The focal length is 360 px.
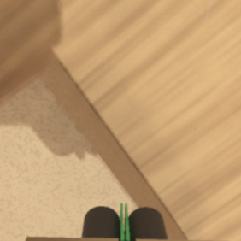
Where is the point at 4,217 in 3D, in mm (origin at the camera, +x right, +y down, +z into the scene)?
(-44, 37, 137)

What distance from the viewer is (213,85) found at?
17.3cm

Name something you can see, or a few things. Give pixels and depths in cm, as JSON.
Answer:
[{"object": "box", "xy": [25, 174], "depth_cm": 13.2}]

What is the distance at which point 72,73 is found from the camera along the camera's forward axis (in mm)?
168

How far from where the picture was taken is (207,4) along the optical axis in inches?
6.37

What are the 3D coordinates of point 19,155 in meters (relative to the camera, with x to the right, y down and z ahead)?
(-0.037, 0.013, 0.130)

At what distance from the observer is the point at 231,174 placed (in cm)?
18.7

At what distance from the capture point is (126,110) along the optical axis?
0.174 m

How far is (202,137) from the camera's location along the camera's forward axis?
180 mm

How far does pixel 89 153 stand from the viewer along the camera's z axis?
131 millimetres

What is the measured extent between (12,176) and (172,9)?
9.8cm

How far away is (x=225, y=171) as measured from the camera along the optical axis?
18.6 centimetres
